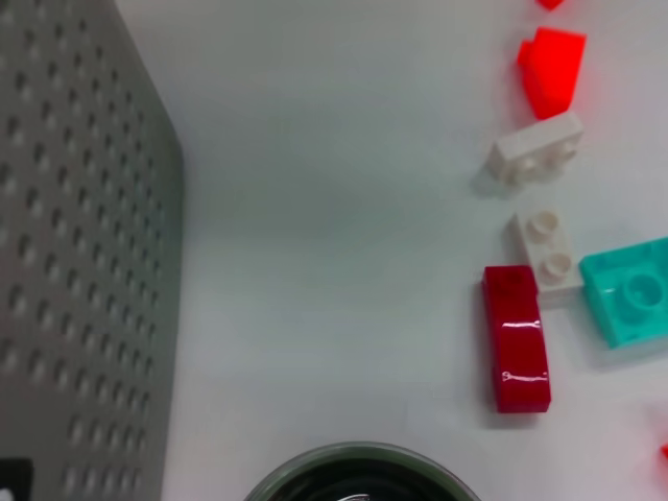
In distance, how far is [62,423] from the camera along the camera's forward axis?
0.132 meters

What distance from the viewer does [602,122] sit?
25.4 cm

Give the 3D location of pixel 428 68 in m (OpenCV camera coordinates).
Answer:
(0.043, -0.079, 0.269)

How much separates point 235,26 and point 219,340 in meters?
0.142

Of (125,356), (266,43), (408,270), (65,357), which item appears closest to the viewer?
(65,357)

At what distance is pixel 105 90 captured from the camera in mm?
161

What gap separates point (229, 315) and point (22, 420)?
0.395 feet

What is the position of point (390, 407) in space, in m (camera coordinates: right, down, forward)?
(0.022, 0.053, 0.221)

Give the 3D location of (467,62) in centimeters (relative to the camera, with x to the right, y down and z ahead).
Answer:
(5.9, -8.1, 26.9)

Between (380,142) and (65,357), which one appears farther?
(380,142)

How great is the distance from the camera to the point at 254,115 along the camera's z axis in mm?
267

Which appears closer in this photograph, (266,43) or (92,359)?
(92,359)

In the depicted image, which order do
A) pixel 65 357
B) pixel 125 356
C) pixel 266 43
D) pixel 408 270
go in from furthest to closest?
pixel 266 43 > pixel 408 270 > pixel 125 356 > pixel 65 357

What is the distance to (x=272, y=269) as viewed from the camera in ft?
0.793

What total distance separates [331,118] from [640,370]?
0.489 ft

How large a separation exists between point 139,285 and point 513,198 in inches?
5.69

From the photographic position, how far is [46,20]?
132 millimetres

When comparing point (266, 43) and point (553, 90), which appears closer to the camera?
point (553, 90)

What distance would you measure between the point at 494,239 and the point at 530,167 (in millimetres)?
29

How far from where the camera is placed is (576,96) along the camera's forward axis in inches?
10.19

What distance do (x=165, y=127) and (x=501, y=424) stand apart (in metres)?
0.150

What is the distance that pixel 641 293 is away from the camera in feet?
0.715

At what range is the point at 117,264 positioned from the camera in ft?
0.530
